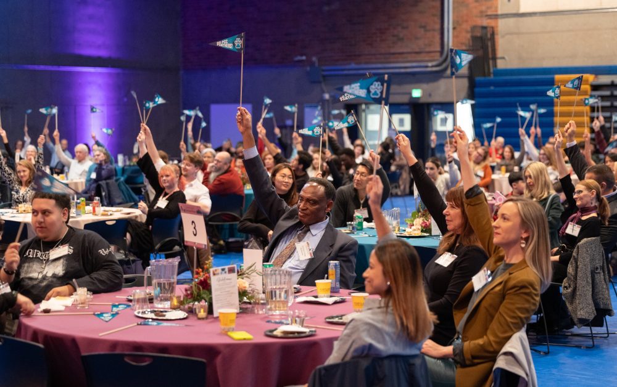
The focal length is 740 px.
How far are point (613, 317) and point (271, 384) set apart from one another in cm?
490

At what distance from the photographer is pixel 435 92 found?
1803cm

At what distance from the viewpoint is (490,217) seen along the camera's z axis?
3.67 m

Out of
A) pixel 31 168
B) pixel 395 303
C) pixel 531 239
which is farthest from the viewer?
pixel 31 168

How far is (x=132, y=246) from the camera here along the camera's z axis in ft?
23.4

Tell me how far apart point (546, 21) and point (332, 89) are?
17.7 ft

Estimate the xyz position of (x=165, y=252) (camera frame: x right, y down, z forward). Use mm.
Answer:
(-1350, 554, 6961)

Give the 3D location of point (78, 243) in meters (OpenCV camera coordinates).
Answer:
(-1.22, 0.26, 3.93)

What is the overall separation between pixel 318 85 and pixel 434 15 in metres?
3.38

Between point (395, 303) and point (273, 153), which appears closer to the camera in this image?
point (395, 303)

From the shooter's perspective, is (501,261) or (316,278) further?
(316,278)

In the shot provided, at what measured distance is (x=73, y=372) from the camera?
120 inches

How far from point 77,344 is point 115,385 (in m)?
0.37

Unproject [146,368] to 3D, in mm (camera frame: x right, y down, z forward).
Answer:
(-583, 632, 2662)

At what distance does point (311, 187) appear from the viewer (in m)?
4.39

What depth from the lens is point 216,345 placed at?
287cm

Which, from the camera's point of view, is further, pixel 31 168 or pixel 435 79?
pixel 435 79

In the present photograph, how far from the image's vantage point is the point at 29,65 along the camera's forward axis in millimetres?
16734

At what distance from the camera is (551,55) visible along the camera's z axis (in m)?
17.4

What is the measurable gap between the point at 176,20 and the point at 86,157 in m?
9.41

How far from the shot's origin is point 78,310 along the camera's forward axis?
3451 mm

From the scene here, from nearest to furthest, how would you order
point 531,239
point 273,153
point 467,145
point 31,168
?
point 531,239
point 467,145
point 31,168
point 273,153

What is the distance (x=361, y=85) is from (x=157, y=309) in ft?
8.78
